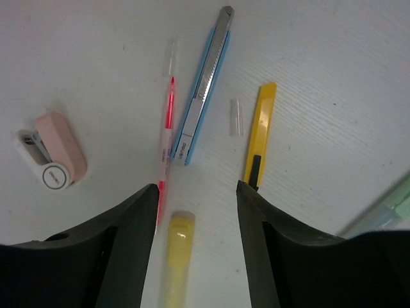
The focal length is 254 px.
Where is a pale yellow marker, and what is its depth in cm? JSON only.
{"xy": [175, 257], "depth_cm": 23.9}
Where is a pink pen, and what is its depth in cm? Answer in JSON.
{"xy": [166, 144], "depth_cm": 22.8}
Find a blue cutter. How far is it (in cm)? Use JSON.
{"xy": [205, 83], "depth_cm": 21.7}
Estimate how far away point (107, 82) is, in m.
0.226
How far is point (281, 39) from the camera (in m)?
0.216
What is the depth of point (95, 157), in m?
0.237
